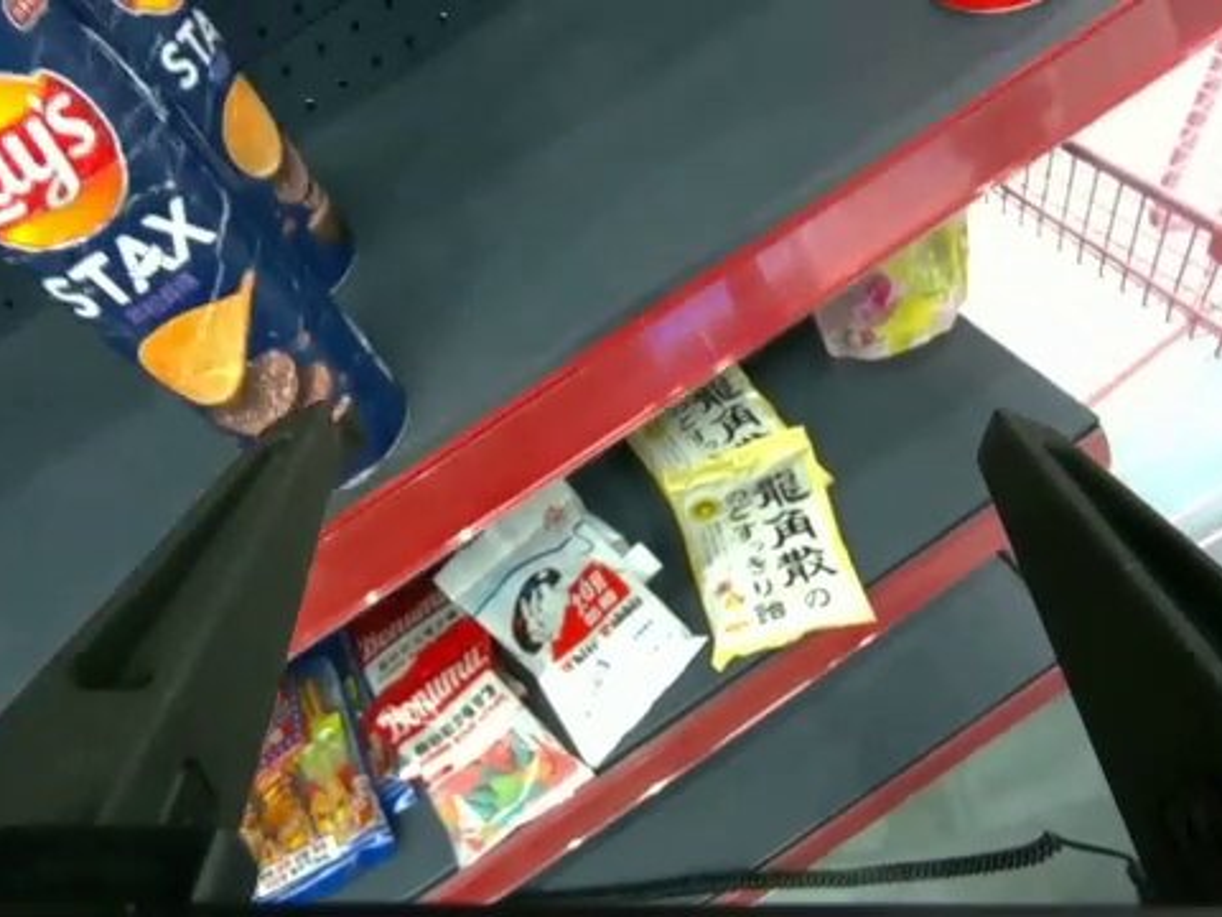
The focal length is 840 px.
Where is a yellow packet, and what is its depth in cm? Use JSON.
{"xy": [782, 587], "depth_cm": 68.1}
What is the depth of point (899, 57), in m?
0.372
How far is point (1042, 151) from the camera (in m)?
0.368
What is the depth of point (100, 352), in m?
0.477
